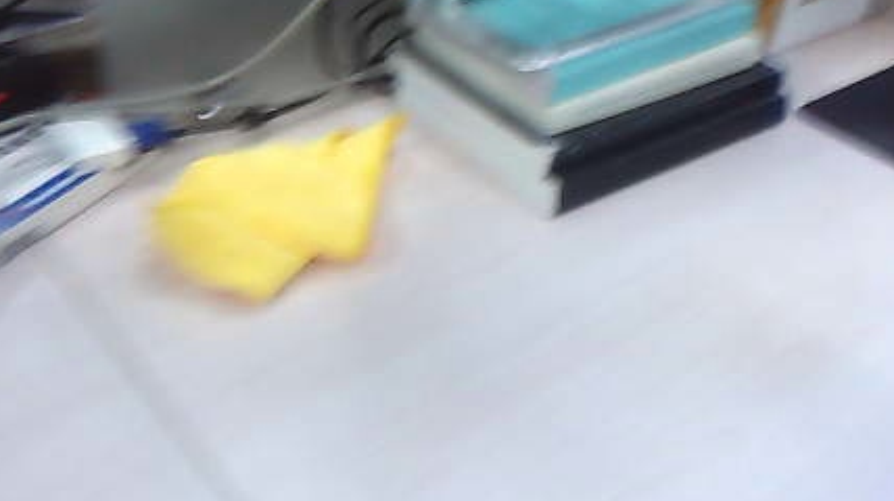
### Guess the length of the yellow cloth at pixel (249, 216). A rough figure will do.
Around 15 cm long.

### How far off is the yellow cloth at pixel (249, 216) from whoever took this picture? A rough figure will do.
About 63 cm.

